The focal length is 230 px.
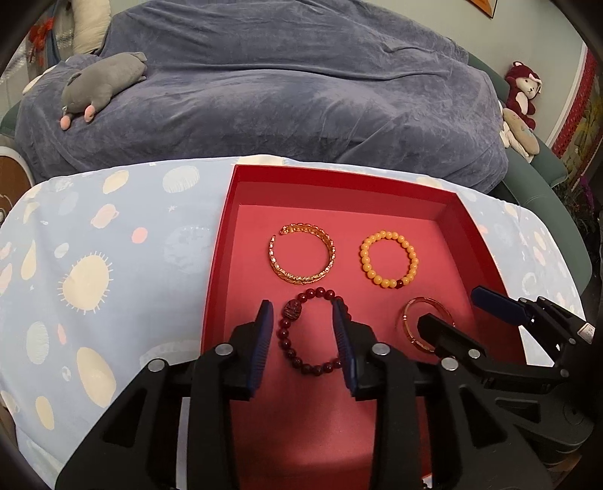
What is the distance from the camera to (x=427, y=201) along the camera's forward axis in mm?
226

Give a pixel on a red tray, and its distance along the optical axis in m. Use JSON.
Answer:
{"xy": [339, 189], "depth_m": 0.211}

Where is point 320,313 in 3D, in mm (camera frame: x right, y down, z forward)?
(14, 51, 168)

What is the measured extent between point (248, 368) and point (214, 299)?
63mm

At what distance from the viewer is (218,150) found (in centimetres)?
60.2

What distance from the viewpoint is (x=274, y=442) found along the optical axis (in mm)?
106

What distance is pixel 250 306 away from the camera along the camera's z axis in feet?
0.53

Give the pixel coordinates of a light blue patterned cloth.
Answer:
[94, 264]

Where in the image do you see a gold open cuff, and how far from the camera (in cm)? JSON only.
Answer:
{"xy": [302, 253], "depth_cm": 19.7}

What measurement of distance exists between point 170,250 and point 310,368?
0.15 m

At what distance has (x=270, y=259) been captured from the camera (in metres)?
0.18

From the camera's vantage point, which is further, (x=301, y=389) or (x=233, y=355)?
(x=301, y=389)

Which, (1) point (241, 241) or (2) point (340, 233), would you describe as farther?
(2) point (340, 233)

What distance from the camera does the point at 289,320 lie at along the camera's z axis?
15.8cm

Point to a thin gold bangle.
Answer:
(406,323)

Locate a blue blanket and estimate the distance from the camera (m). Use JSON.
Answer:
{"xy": [283, 83], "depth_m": 0.608}

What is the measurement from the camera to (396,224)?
0.775ft

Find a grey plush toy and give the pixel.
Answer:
[101, 83]

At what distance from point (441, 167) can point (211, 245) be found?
87.0 cm

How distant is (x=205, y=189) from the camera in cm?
22.9

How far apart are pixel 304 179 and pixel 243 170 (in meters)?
0.06

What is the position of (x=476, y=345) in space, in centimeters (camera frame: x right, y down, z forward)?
(8.9, 5.1, 8.5)

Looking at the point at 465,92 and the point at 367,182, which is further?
the point at 465,92
